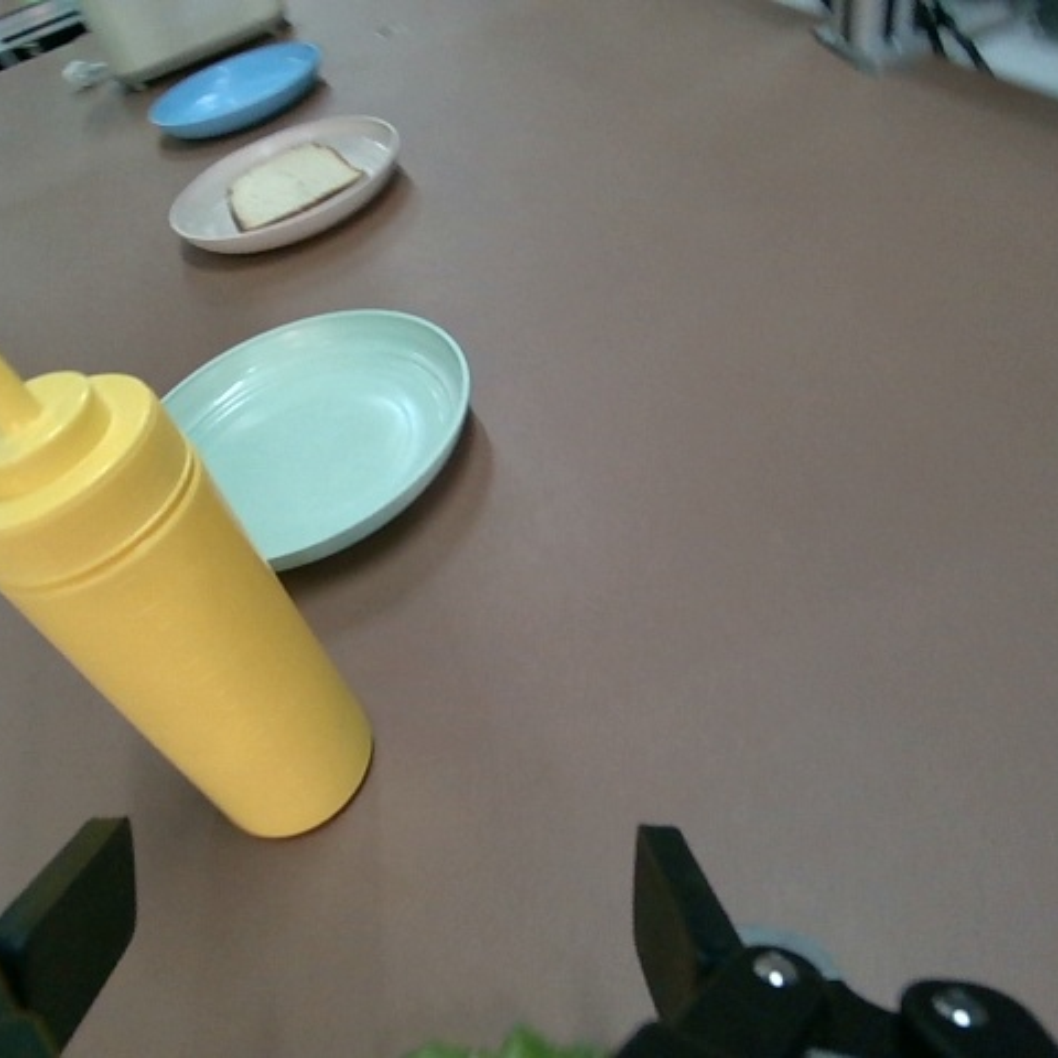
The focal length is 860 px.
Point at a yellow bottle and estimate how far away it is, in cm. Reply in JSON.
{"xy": [78, 494], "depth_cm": 19.9}
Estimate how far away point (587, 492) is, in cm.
38.7
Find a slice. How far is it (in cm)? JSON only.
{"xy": [307, 175], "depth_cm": 70.3}
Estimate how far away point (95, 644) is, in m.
0.229
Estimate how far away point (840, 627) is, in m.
0.305
